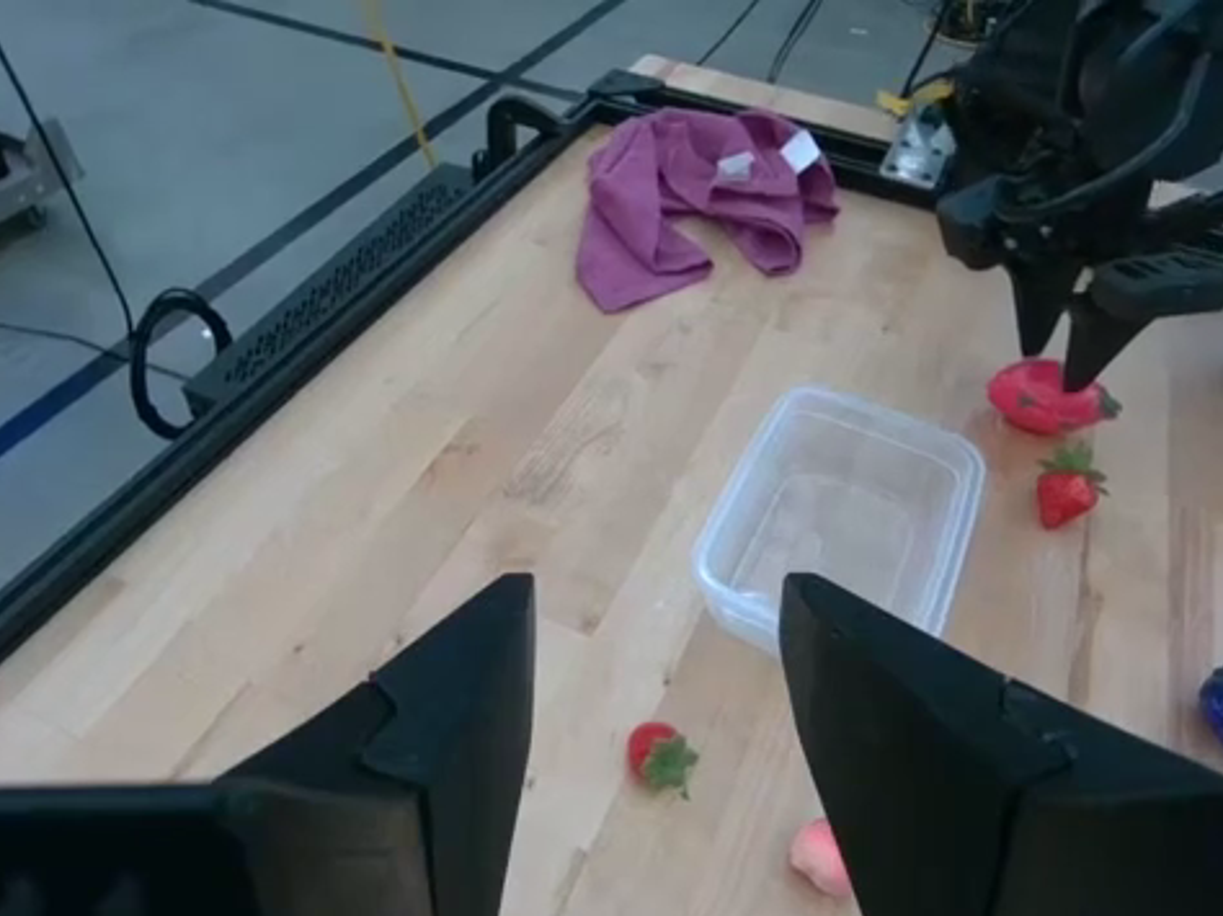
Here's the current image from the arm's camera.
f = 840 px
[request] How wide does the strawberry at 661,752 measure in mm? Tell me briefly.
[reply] I'd say 29mm.
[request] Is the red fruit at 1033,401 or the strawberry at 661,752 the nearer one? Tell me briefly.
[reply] The strawberry, by the look of it.
